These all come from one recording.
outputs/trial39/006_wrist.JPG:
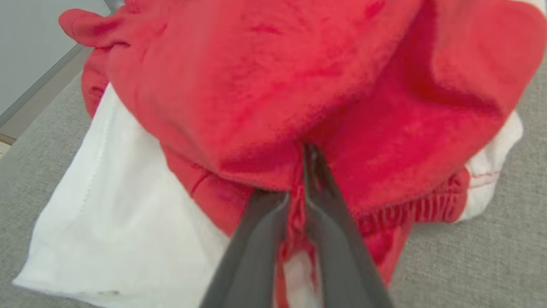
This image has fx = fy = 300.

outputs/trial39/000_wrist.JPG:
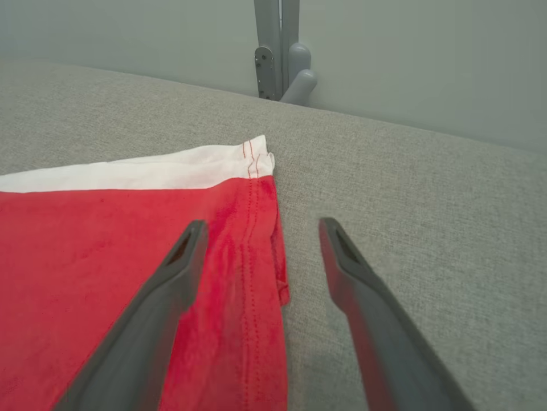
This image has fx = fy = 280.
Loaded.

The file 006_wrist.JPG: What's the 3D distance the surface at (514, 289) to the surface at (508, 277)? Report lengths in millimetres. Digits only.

4

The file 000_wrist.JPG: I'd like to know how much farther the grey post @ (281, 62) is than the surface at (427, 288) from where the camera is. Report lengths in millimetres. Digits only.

327

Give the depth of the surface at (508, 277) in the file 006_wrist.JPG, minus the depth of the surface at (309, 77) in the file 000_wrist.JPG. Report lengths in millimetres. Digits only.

-362

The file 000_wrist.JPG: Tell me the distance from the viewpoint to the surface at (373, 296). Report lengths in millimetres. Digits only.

78

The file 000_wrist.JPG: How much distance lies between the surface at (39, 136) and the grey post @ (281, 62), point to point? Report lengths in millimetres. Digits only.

384

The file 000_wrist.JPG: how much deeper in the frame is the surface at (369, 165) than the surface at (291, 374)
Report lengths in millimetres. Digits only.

62

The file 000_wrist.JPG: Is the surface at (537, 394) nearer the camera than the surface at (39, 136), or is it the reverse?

surface at (537, 394)

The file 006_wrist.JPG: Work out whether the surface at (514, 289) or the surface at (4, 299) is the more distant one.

surface at (4, 299)

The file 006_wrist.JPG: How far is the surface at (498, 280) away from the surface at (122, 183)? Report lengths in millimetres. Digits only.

159

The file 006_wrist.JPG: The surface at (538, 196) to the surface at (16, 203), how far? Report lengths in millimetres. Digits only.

255

